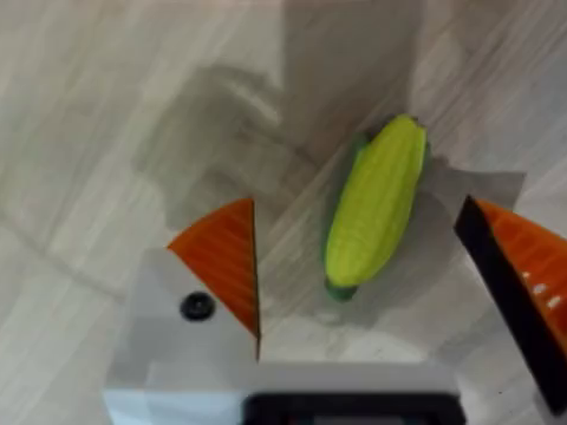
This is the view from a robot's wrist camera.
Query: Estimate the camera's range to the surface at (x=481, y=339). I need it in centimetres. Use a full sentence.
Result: Relative to the camera, the surface at (x=481, y=339) sits at a depth of 25.8 centimetres.
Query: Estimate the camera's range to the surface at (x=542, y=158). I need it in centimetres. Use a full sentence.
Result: Relative to the camera, the surface at (x=542, y=158) sits at a depth of 22.2 centimetres.
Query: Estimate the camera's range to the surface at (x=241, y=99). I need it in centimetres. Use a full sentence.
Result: Relative to the camera, the surface at (x=241, y=99) sits at a depth of 19.3 centimetres.
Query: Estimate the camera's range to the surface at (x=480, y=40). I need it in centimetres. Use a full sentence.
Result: Relative to the camera, the surface at (x=480, y=40) sits at a depth of 19.7 centimetres.
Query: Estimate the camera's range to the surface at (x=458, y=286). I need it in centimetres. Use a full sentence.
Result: Relative to the camera, the surface at (x=458, y=286) sits at a depth of 24.2 centimetres.
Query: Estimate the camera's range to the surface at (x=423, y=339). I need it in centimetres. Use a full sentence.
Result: Relative to the camera, the surface at (x=423, y=339) sits at a depth of 25.5 centimetres.
